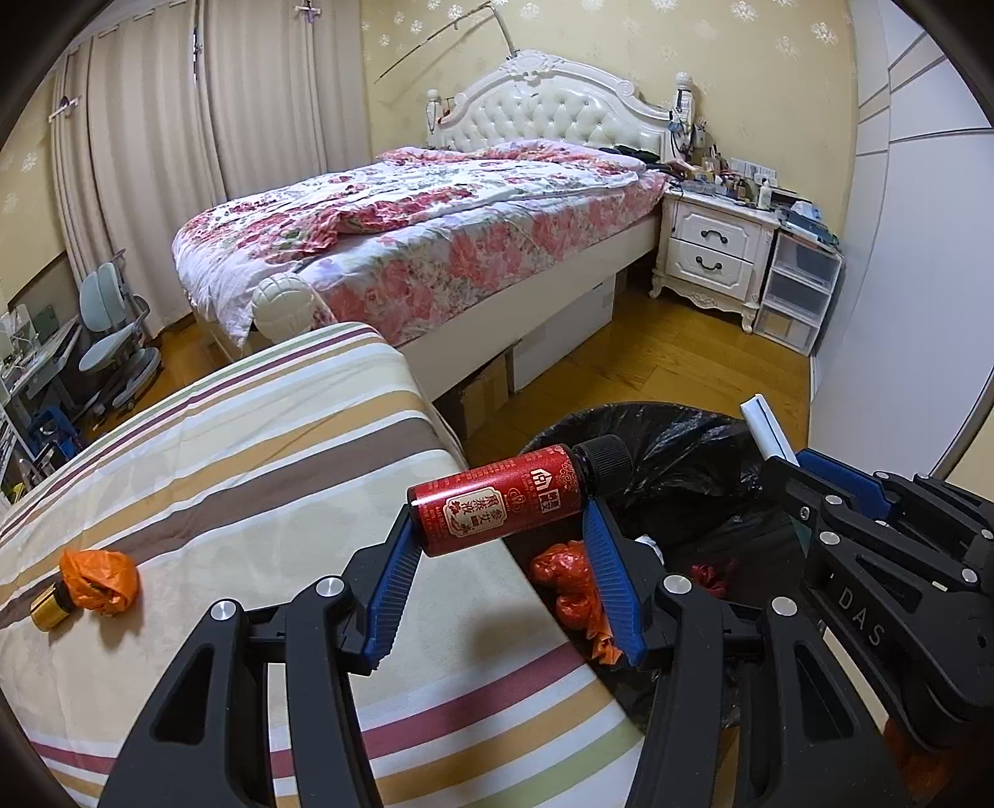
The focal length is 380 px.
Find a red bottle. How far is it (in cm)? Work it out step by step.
Location: (495, 500)
Edge pixels: (417, 523), (631, 461)
Size in pixels = sqrt((631 - 417)^2 + (523 - 461)^2) = 223 px
Real size ≈ 6.8 cm
Distance = focal length * real size / size in pixels = 380 * 6.8 / 223 = 11.6 cm
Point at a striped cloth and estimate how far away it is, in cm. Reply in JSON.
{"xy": [243, 489], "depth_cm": 18.4}
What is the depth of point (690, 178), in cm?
138.9
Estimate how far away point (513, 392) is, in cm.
119.6
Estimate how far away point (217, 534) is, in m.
0.161
